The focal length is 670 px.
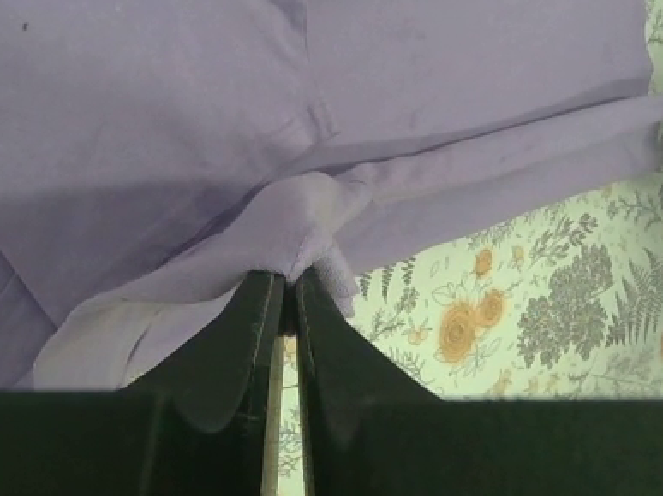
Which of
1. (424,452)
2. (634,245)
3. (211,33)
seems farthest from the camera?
(634,245)

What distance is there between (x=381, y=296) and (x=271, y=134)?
0.462 feet

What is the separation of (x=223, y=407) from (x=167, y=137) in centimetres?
26.6

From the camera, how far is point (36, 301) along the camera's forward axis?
288mm

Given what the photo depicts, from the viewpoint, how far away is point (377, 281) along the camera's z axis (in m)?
0.44

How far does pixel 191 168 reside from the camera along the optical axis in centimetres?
32.9

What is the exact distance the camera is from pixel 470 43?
1.535ft

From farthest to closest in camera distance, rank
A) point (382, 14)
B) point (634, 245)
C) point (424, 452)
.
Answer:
1. point (634, 245)
2. point (382, 14)
3. point (424, 452)

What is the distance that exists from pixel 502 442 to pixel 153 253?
303 millimetres

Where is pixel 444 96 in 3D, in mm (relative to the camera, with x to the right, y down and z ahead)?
(77, -103, 456)

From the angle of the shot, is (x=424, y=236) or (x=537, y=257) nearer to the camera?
(x=424, y=236)

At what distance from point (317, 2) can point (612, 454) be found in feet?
1.22

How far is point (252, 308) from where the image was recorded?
0.11 m

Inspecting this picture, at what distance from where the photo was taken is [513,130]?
50.5 centimetres

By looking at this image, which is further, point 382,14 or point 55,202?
point 382,14

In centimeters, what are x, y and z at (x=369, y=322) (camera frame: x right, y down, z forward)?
(2.4, 4.7, 43.9)

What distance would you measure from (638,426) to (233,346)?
68 mm

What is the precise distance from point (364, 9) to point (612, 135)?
302 mm

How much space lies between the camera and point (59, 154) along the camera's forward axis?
0.941ft

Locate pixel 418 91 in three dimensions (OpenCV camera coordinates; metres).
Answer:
(0.057, -0.103, 0.438)

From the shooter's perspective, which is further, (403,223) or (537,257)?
(537,257)

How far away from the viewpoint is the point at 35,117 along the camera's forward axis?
279 mm

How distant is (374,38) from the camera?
406mm
